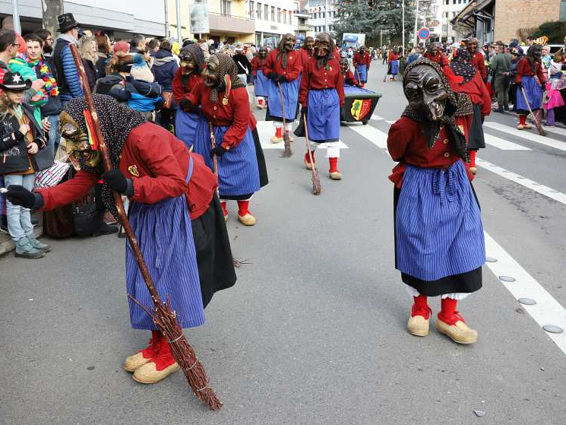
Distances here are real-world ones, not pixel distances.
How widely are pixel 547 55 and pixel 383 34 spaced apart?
50036 mm

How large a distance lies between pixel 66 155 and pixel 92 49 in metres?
4.44

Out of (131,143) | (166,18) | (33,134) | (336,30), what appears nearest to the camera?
(131,143)

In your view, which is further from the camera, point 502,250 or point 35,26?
point 35,26

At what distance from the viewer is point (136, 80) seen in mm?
6353

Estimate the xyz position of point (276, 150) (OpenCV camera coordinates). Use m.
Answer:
(-0.13, -1.12, 10.94)

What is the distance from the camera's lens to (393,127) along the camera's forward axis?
12.3ft

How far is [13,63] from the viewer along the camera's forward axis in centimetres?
530

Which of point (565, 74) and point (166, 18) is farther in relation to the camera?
point (166, 18)

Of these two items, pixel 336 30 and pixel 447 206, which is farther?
pixel 336 30

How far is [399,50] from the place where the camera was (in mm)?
45131

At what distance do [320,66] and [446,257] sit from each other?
5214 mm

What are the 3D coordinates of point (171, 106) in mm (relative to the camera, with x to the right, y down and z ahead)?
(-1227, -1161, 6498)

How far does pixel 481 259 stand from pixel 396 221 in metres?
0.56

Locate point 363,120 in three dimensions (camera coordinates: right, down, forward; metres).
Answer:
(1.82, -2.09, 13.79)

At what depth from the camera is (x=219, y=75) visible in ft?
18.2

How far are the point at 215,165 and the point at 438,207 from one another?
9.34ft

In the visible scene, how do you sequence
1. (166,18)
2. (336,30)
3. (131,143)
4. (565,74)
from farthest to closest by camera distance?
(336,30) → (166,18) → (565,74) → (131,143)

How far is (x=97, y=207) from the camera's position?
5.48 metres

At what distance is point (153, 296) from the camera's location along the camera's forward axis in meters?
3.03

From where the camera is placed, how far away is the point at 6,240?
18.7ft

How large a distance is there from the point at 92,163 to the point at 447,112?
2.02 metres

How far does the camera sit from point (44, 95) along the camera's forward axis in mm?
5583
